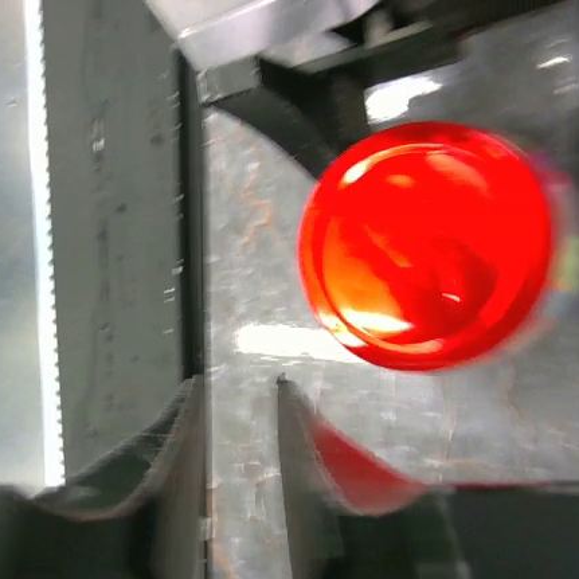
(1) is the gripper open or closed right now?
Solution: the gripper is open, with a gap between its fingers.
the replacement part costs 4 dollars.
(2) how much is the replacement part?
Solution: 4 dollars
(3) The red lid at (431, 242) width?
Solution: Around 6.2 cm.
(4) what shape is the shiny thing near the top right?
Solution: it's round, like a circle.
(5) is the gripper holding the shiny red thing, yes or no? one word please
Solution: no
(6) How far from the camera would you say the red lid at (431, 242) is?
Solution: Around 12.6 cm.
